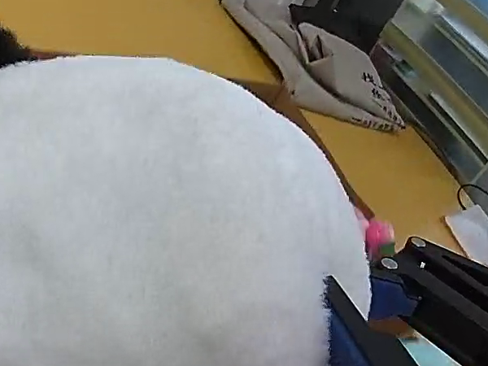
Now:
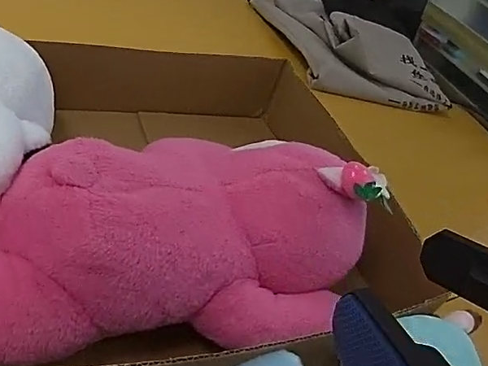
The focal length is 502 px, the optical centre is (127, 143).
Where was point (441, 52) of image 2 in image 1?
[394, 69]
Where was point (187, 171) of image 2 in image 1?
hidden
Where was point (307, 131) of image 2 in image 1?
hidden
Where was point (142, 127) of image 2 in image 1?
hidden
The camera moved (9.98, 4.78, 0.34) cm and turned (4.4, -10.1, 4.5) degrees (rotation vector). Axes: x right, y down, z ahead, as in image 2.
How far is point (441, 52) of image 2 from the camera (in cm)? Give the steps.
In image 1: (394, 69)
Lens distortion: too large to triangulate
Depth by eye ≈ 93.6 cm
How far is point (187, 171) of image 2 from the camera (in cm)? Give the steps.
In image 1: hidden, so can't triangulate
Depth by eye ≈ 35.3 cm
